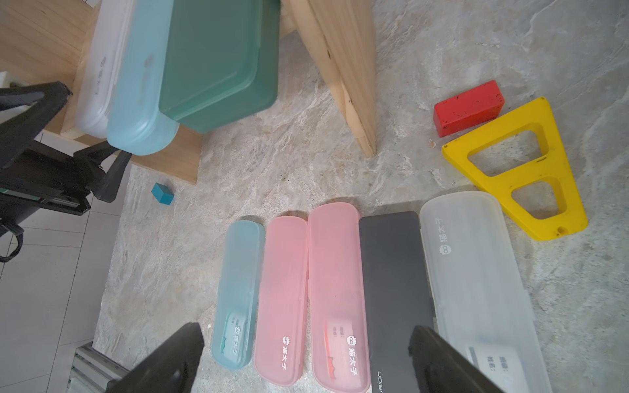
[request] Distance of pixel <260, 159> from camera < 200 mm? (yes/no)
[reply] no
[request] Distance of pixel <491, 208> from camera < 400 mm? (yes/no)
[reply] yes
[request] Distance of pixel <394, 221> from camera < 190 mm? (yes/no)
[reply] no
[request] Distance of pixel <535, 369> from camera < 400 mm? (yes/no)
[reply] yes
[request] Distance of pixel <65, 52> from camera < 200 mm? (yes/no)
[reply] no
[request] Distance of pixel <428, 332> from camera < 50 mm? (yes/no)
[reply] no
